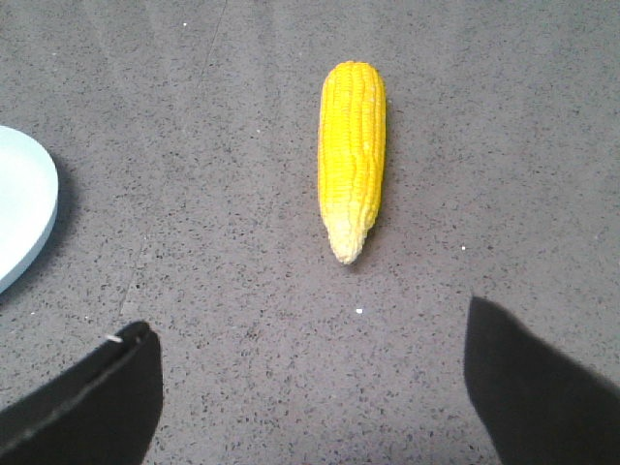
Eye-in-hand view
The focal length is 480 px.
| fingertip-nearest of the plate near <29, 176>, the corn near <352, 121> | The corn. |
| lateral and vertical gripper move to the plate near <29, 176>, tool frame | 21.3 cm left, 2.5 cm down. |
